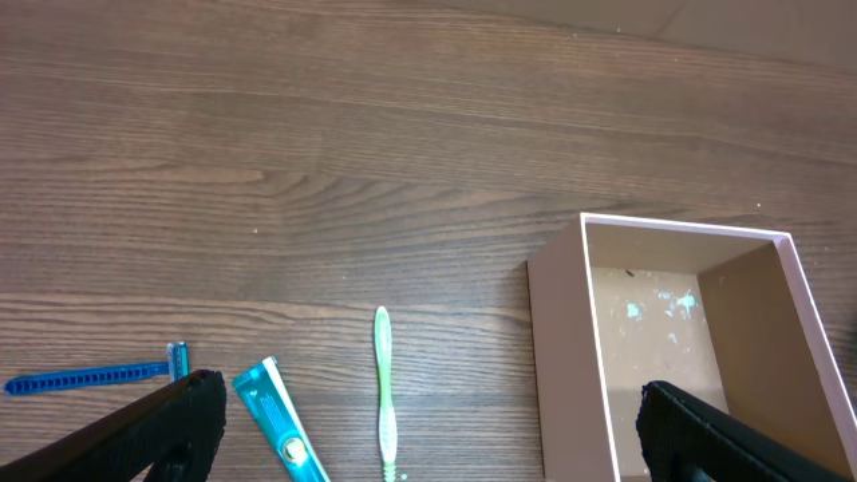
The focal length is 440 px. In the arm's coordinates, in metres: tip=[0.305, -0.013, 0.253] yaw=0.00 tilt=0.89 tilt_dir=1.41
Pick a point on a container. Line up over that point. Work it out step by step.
Container: at (556, 350)
Where the gripper would land: (361, 423)
Gap right in the image ≈ 0.144 m
Gap up in the image ≈ 0.053 m
Image right, in the arm's axes = (cos(yaw), sin(yaw)) = (cos(0.00), sin(0.00)) = (1.000, 0.000)
Image up, in the arm's axes = (-sin(yaw), cos(yaw)) = (0.000, 1.000)
Move = gap right × image right + gap up × image up = 0.144 × (1.000, 0.000) + 0.053 × (0.000, 1.000) = (0.144, 0.053) m
Target = tip + move = (0.305, -0.013) + (0.144, 0.053) = (0.449, 0.040) m
Length of the move = √(0.144² + 0.053²) = 0.153 m
Lined up to begin with (within 0.02 m)? 0.153 ≥ 0.02, so no
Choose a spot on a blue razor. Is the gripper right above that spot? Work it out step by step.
Blue razor: at (93, 379)
Where the gripper would land: (361, 423)
Gap right in the image ≈ -0.191 m
Gap up in the image ≈ 0.026 m
Image right, in the arm's axes = (cos(yaw), sin(yaw)) = (cos(0.00), sin(0.00)) = (1.000, 0.000)
Image up, in the arm's axes = (-sin(yaw), cos(yaw)) = (0.000, 1.000)
Move = gap right × image right + gap up × image up = -0.191 × (1.000, 0.000) + 0.026 × (0.000, 1.000) = (-0.191, 0.026) m
Target = tip + move = (0.305, -0.013) + (-0.191, 0.026) = (0.114, 0.013) m
Length of the move = √((-0.191)² + 0.026²) = 0.193 m
Lined up (within 0.02 m)? 0.193 ≥ 0.02, so no
